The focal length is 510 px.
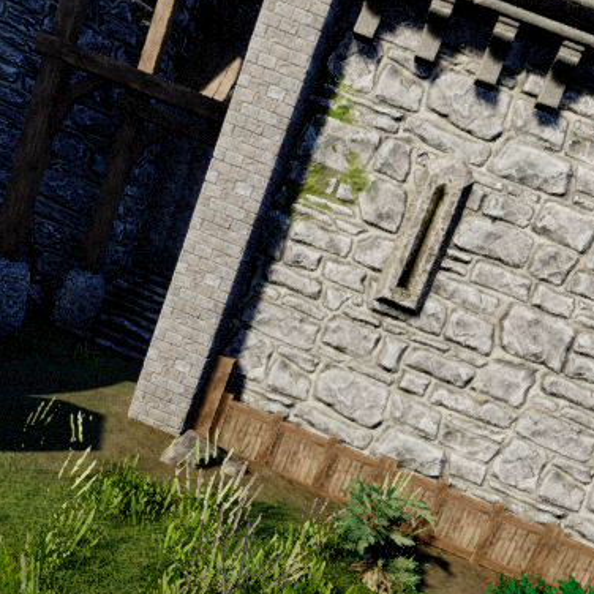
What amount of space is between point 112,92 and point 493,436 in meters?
11.6

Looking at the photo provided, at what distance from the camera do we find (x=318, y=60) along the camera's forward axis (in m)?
8.44

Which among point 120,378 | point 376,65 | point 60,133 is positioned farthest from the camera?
point 60,133

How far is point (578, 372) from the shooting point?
7.72 metres

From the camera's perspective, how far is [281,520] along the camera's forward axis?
682 centimetres

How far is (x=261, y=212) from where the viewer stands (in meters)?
8.40

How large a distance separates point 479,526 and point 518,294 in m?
3.94

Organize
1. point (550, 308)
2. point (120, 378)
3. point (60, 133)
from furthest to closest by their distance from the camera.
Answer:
1. point (60, 133)
2. point (120, 378)
3. point (550, 308)

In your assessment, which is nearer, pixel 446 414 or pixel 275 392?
pixel 446 414

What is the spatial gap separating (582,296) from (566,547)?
4.17m

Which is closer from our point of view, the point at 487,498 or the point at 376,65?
the point at 487,498

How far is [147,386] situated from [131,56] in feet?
28.0

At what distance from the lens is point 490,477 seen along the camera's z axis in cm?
794

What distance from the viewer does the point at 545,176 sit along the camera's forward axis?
7922mm

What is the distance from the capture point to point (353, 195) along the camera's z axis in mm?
8518

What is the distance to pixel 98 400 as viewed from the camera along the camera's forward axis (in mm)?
8921

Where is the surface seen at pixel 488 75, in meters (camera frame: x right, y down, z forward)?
(2.95, -3.30, 7.96)

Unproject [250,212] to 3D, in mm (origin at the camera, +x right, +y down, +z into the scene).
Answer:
(-682, -1258, 8329)

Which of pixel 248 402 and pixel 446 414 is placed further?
pixel 248 402

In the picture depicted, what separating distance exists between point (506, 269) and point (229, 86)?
31.5ft

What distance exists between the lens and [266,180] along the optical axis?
829 centimetres

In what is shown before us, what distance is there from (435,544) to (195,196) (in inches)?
448

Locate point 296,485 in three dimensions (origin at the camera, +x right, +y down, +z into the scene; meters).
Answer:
(0.00, 3.20, 8.20)
